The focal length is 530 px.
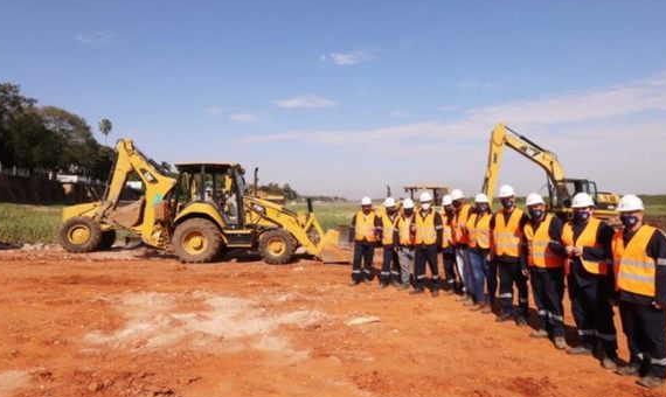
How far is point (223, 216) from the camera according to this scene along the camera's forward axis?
40.0 ft

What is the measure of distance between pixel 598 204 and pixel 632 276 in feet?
55.1

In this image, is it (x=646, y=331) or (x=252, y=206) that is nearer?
(x=646, y=331)

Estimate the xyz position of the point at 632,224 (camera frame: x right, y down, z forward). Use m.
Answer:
(2.82, 0.25, 4.91)

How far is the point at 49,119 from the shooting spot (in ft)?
232

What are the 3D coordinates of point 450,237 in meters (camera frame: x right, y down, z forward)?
(1.94, 0.65, 8.65)

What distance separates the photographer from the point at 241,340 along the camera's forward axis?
19.5ft

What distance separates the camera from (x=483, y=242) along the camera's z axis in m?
7.56

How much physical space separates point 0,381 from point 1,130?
54.0 metres

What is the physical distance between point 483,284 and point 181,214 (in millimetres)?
7164

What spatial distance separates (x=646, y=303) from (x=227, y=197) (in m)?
9.41

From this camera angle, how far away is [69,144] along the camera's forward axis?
65353 mm

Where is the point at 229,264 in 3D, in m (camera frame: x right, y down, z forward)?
(-2.39, 1.53, 12.17)

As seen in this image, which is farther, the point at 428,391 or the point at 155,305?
the point at 155,305

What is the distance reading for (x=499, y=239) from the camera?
6.87 meters

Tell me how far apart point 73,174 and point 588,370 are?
255 ft

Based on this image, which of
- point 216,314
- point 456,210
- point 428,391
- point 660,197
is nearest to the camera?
point 428,391

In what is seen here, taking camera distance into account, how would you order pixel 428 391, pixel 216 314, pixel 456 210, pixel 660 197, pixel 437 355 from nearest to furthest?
pixel 428 391, pixel 437 355, pixel 216 314, pixel 456 210, pixel 660 197

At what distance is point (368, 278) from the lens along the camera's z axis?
398 inches

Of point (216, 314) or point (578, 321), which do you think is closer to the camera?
point (578, 321)

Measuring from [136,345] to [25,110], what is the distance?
6764cm

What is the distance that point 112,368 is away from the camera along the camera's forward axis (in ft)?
16.3

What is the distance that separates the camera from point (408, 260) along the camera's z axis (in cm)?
924
